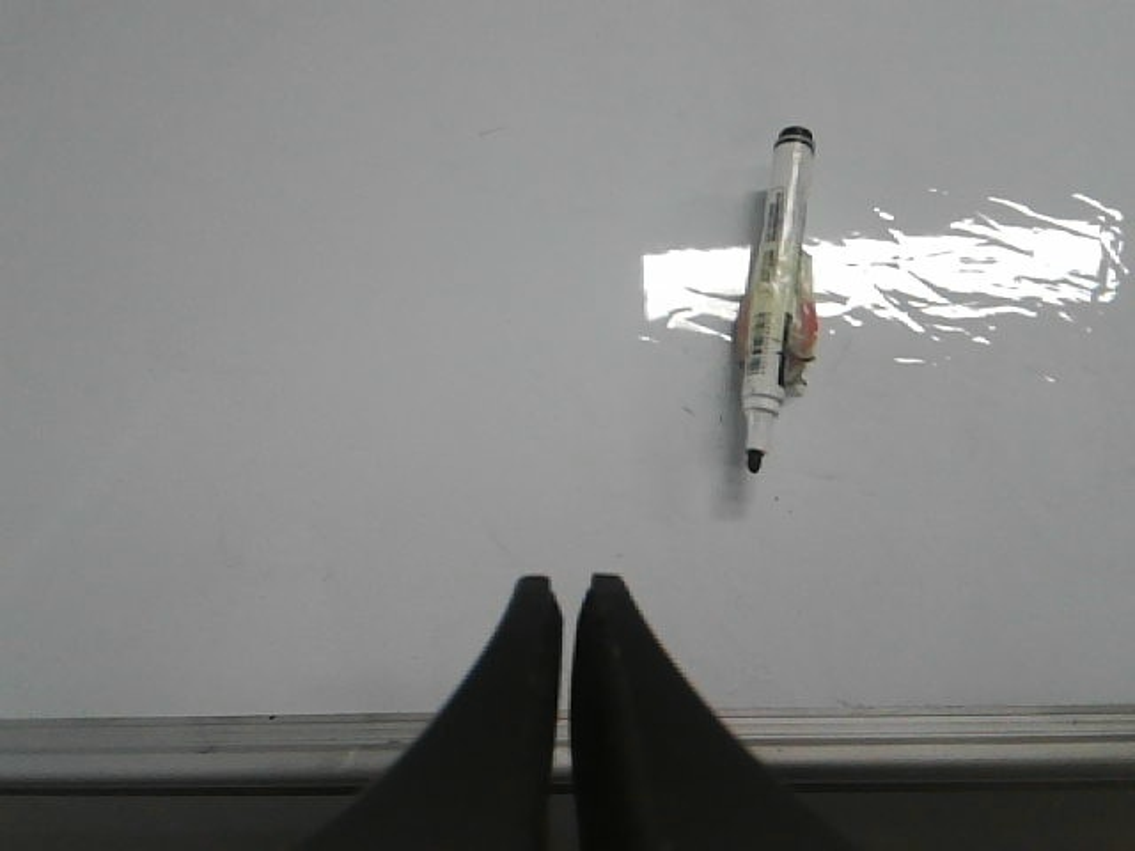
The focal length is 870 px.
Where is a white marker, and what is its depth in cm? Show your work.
Position in the image: (777, 261)
Edges: (748, 294), (795, 302)
Size in the image = √((795 - 748)² + (302 - 294)²) = 48 px
Actual size ≈ 1.7 cm
Distance from the camera = focal length × actual size / size in the image = 870 × 1.7 / 48 = 30.8 cm
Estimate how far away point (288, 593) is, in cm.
30.8
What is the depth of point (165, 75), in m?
0.399
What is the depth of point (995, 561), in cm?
30.2
